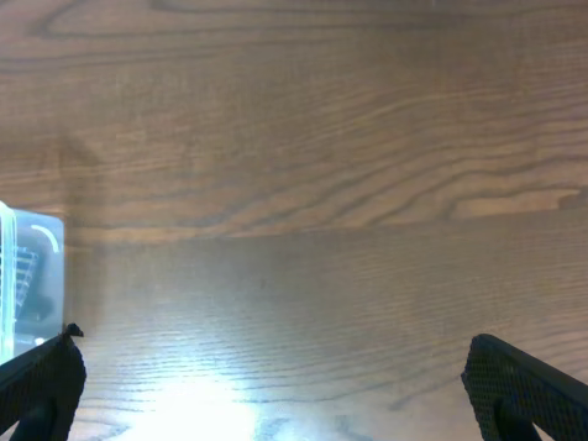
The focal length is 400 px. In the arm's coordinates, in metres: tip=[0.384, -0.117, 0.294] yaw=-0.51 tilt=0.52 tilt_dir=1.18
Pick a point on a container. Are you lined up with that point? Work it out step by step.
Container: at (20, 325)
Where the gripper would land: (294, 281)
Gap right in the picture ≈ -0.244 m
Gap up in the picture ≈ -0.038 m
Picture right, in the arm's axes = (cos(yaw), sin(yaw)) = (cos(-0.51), sin(-0.51)) = (0.873, -0.488)
Picture up, in the arm's axes = (-sin(yaw), cos(yaw)) = (0.488, 0.873)
Move = gap right * picture right + gap up * picture up = -0.244 * (0.873, -0.488) + (-0.038) * (0.488, 0.873) = (-0.232, 0.086) m
New position = tip + move = (0.384, -0.117) + (-0.232, 0.086) = (0.152, -0.031) m
Distance to move = sqrt((-0.232)^2 + 0.086^2) = 0.247 m
Lined up (within 0.02 m)? 0.247 >= 0.02, so no
